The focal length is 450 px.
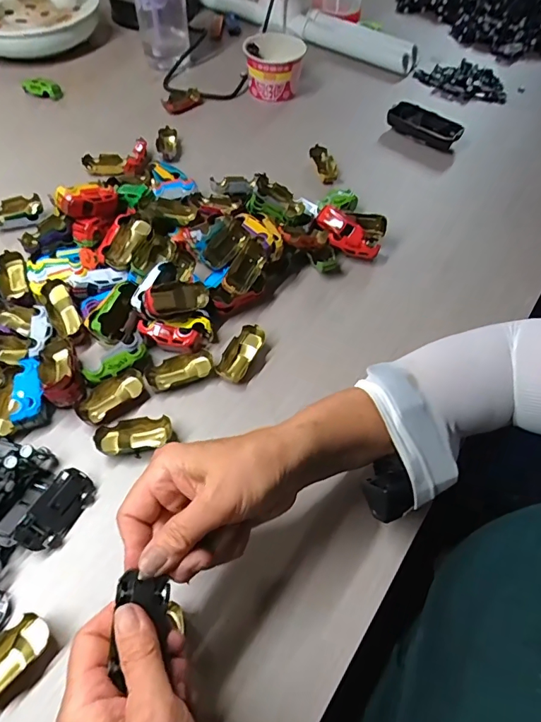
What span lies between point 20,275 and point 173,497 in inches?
13.94

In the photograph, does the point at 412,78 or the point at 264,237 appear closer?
the point at 264,237

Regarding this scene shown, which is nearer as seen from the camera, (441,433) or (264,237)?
(441,433)

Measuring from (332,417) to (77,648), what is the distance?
20.5cm

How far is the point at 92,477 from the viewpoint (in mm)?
391

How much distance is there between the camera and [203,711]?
30.3 cm

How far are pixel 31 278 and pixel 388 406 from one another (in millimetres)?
389

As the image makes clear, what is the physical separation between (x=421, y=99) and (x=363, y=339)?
0.39m

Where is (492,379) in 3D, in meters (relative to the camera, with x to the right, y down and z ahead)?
(0.170, 0.014, 0.348)

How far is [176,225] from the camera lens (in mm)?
524

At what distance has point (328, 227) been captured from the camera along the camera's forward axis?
528 millimetres

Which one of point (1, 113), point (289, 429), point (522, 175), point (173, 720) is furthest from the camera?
point (1, 113)

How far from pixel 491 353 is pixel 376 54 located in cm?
56.8

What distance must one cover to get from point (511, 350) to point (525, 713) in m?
0.24

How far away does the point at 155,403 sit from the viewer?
431 mm

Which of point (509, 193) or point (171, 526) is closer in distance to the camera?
point (171, 526)

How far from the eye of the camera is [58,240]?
1.685ft

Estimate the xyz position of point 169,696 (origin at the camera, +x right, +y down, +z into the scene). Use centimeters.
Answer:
(-5.0, 16.6, 22.6)

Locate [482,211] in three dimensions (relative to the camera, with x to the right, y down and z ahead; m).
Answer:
(0.316, -0.223, 0.679)

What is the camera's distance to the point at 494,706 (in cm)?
19.8

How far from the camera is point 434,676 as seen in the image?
9.28 inches

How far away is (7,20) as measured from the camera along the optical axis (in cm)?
78.3

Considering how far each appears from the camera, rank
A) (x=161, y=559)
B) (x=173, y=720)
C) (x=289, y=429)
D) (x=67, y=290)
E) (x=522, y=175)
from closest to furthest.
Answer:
1. (x=173, y=720)
2. (x=161, y=559)
3. (x=289, y=429)
4. (x=67, y=290)
5. (x=522, y=175)
